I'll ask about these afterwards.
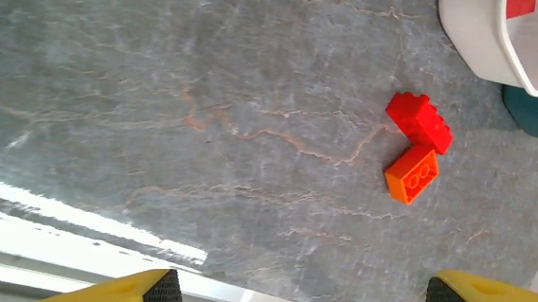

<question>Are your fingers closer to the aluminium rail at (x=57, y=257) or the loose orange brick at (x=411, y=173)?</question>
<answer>the aluminium rail</answer>
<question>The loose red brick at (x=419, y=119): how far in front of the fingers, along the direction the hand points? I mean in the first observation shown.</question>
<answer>21.0cm</answer>
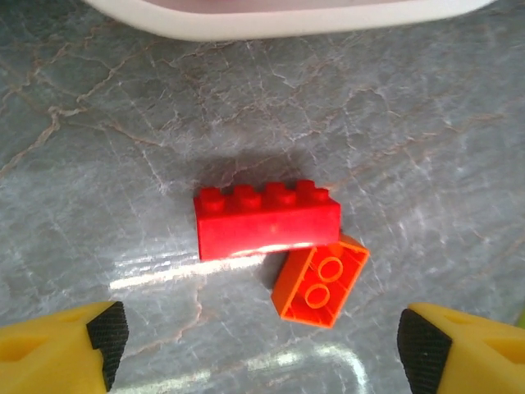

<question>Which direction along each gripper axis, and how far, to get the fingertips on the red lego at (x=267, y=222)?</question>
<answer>right: 0.2cm, up: 0.3cm and forward: 4.9cm</answer>
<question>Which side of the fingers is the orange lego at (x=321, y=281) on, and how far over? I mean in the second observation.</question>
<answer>right: 3.1cm</answer>
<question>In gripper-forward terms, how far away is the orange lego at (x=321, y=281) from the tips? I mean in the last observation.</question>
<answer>6.3cm</answer>
